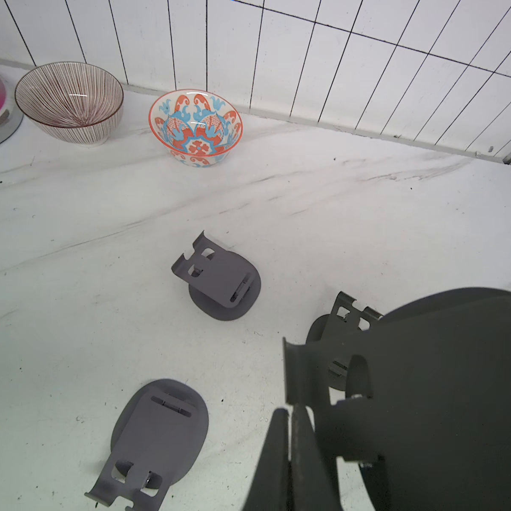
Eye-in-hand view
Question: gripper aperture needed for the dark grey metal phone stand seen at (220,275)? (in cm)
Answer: 9 cm

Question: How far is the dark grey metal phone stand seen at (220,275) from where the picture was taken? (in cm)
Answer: 33 cm

